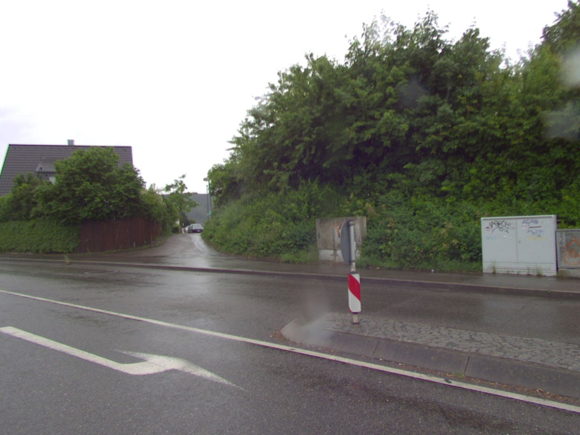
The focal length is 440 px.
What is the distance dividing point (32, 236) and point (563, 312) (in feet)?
82.0

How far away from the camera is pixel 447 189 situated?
15.0 m

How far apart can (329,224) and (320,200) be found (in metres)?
1.80

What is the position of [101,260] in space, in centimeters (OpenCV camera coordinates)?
(-839, 187, 1963)

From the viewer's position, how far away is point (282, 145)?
18.2 m

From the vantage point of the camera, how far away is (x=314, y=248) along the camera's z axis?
16109 millimetres

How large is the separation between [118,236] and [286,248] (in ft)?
37.2

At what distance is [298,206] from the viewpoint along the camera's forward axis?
18191mm

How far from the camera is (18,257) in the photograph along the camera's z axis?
2417 cm

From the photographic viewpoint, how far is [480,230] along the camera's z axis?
12694 millimetres

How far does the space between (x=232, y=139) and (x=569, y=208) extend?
18.1 meters

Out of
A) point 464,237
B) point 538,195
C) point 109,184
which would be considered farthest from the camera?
point 109,184

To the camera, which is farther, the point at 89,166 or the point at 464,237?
the point at 89,166

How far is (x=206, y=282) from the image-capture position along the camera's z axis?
1215cm

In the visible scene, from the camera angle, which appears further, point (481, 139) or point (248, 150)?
point (248, 150)

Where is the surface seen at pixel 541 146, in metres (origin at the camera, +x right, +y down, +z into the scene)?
(8.58, -2.36, 14.72)

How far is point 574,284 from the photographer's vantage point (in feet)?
31.9

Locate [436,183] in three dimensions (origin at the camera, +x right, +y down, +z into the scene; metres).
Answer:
(5.30, -1.20, 15.72)

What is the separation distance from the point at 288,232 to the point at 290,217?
176 cm

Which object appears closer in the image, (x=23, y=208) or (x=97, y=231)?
(x=97, y=231)

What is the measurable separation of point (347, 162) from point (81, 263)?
40.0ft

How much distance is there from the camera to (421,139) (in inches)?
620

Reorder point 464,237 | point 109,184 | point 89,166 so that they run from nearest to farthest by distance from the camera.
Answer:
point 464,237, point 89,166, point 109,184
